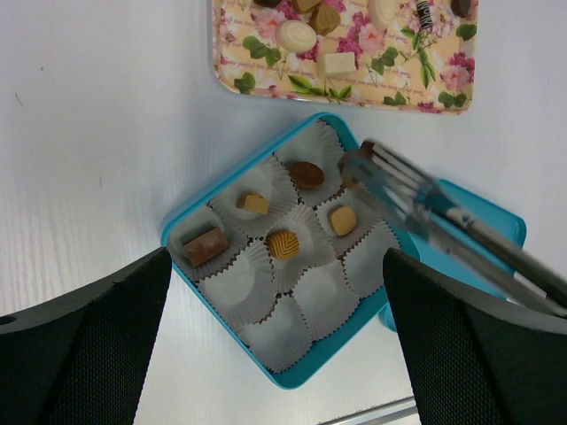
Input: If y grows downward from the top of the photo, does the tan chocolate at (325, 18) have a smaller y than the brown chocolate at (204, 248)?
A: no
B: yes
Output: B
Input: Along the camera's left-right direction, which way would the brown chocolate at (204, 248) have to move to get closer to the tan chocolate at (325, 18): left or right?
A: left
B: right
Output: B
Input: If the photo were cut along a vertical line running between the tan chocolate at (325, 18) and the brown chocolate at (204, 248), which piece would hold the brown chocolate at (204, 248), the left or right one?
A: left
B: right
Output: A
